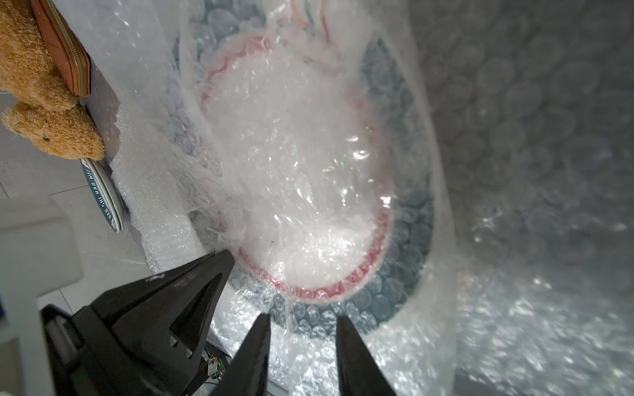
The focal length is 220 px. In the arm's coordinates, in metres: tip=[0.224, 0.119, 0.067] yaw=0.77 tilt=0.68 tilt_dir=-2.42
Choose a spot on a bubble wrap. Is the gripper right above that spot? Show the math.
Bubble wrap: at (527, 66)
Where the gripper would land: (363, 259)
Gap right in the image ≈ 0.043 m
Gap up in the image ≈ 0.092 m
Image right, in the arm's axes = (cos(yaw), sin(yaw)) = (cos(0.77), sin(0.77)) = (0.718, 0.696)
Image up, in the arm's axes = (-sin(yaw), cos(yaw)) = (-0.696, 0.718)
Move = gap right × image right + gap up × image up = 0.043 × (0.718, 0.696) + 0.092 × (-0.696, 0.718) = (-0.033, 0.096) m
Target = tip + move = (0.224, 0.119) + (-0.033, 0.096) = (0.191, 0.215) m
Distance to move = √((-0.033)² + 0.096²) = 0.102 m
Lined up (within 0.02 m)? 0.102 ≥ 0.02, so no
